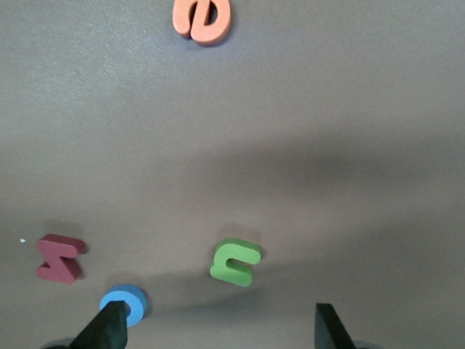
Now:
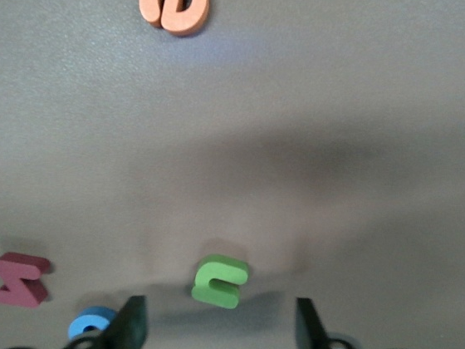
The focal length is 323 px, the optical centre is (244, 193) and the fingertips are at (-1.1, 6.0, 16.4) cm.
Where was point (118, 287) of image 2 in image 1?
[144, 266]
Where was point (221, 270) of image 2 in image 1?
[237, 251]
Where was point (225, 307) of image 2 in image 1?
[240, 285]
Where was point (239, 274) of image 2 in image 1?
[253, 254]
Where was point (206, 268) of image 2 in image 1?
[223, 249]
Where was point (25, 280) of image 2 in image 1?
[64, 258]
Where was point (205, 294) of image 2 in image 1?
[222, 273]
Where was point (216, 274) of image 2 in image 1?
[233, 254]
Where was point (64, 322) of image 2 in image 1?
[96, 297]
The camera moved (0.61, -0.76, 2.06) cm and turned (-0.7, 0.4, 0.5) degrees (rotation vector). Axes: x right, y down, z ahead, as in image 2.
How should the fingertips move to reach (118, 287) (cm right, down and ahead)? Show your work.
Match in image 1: (144, 266)
Lens distortion: small
Corrected for the turn = (144, 266) rotated by (0.7, -0.4, -0.5) degrees = (142, 263)
Parallax in x = 142 - 118 = 24 px
Pixels from centre = 142 - 244 = -102 px
Depth = (focal length * move right - pixels from centre * move ahead) / parallax = (323 * 0.61 - (-102) * 2.06) / 24 = (197.03 - (-210.12)) / 24 = 407.15 / 24 = 17.0 cm
Right of the camera = (x - centre x) * depth / focal length = (118 - 244) * 17.0 / 323 = -6.6 cm
Down from the camera = (y - centre y) * depth / focal length = (287 - 193) * 17.0 / 323 = 4.9 cm
Offset = (right, down, depth) - fingertips = (-6.6, 4.9, 17.0) - (-1.1, 6.0, 16.4) = (-5.5, -1.1, 0.6) cm
If I closed now, would that point be between the fingertips? no
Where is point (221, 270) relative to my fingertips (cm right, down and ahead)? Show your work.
Match in image 1: (237, 251)
Lens distortion: small
Corrected for the turn = (237, 251) rotated by (0.7, -0.4, -0.5) degrees = (235, 247)
Parallax in y = 247 - 270 = -23 px
Pixels from centre = 247 - 193 = 54 px
Depth = (focal length * move down - pixels from centre * move ahead) / parallax = (323 * (-0.76) - 54 * 2.06) / (-23) = (-245.48 - 111.24) / (-23) = -356.72 / (-23) = 15.5 cm
Right of the camera = (x - centre x) * depth / focal length = (221 - 244) * 15.5 / 323 = -1.1 cm
Down from the camera = (y - centre y) * depth / focal length = (270 - 193) * 15.5 / 323 = 3.7 cm
Offset = (right, down, depth) - fingertips = (-1.1, 3.7, 15.5) - (-1.1, 6.0, 16.4) = (0.0, -2.3, -0.9) cm
If I closed now, would that point be between the fingertips? no
